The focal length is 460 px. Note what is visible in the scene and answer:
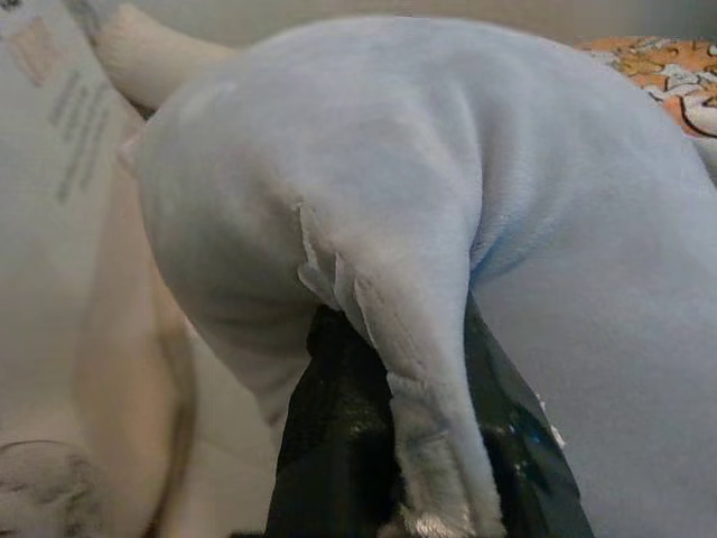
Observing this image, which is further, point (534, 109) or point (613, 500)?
point (534, 109)

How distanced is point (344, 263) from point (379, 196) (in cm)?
1.2

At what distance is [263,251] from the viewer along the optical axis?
3.13 inches

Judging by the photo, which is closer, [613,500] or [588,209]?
[613,500]

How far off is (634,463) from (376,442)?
5.2 cm

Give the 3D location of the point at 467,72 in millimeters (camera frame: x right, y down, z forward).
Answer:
(25, -48, 111)

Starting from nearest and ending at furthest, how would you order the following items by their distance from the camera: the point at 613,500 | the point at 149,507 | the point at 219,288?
the point at 613,500
the point at 219,288
the point at 149,507

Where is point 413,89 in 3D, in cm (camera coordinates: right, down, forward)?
(1.1, -3.9, 10.0)

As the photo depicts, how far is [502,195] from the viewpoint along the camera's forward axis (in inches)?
3.67

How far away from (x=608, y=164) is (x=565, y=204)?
1.9 centimetres

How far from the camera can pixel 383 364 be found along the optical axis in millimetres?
62

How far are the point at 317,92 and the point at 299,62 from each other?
0.020 meters

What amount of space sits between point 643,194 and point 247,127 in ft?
0.300

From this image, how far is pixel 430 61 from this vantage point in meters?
0.113

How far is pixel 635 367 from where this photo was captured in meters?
0.088

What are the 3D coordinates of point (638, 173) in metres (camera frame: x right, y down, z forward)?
(0.067, -0.024, 0.112)

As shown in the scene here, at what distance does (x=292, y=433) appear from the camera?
6.3 centimetres

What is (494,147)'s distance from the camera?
0.097 m

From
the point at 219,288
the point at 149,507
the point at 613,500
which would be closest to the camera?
the point at 613,500

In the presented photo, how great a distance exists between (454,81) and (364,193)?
0.054 m

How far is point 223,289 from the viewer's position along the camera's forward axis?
103mm

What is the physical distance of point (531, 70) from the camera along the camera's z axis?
0.119m

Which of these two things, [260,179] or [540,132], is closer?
[260,179]
